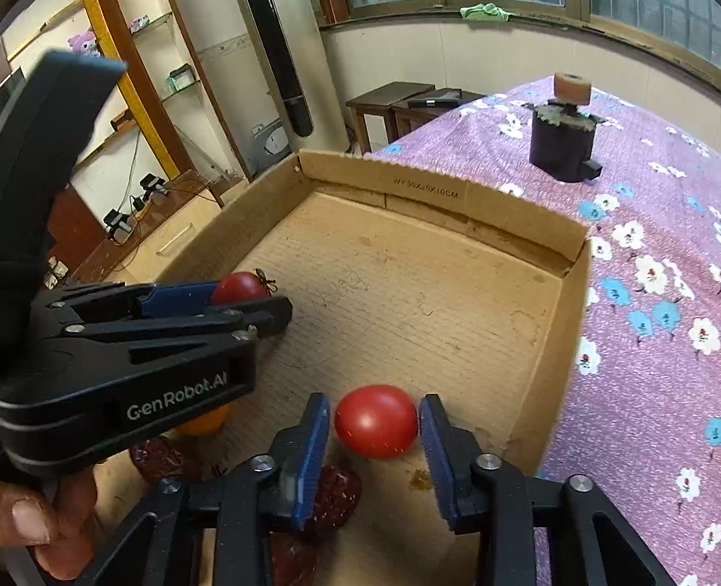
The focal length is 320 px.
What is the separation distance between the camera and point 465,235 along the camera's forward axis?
18.9cm

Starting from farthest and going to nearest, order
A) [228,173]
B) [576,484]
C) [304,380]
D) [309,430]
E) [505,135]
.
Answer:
[228,173], [505,135], [304,380], [309,430], [576,484]

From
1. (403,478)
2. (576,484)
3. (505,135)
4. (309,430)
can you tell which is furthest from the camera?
(505,135)

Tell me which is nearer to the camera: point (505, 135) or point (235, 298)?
point (235, 298)

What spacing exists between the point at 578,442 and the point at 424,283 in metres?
0.115

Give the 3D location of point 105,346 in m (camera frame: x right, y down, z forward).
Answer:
(-0.073, 0.013, 0.069)

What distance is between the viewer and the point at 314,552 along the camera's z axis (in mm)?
90

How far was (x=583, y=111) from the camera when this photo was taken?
31.3cm

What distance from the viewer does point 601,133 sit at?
26.9 cm

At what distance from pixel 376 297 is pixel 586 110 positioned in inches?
17.11

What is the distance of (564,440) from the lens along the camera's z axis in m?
0.110

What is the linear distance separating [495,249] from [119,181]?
196.1 centimetres

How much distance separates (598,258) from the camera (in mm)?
165

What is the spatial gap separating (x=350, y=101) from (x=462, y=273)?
4.600 ft

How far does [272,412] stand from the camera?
140 mm

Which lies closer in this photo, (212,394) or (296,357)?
(212,394)

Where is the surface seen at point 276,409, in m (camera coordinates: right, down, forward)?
(-0.040, 0.055, 0.141)

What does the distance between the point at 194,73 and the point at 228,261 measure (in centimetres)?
174.0

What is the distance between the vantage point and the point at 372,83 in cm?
152.5

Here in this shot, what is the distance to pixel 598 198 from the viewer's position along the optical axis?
19.6cm

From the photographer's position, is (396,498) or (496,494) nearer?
(496,494)

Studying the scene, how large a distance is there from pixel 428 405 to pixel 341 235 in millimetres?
129

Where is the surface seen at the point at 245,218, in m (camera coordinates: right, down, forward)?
(-0.078, -0.051, 0.203)
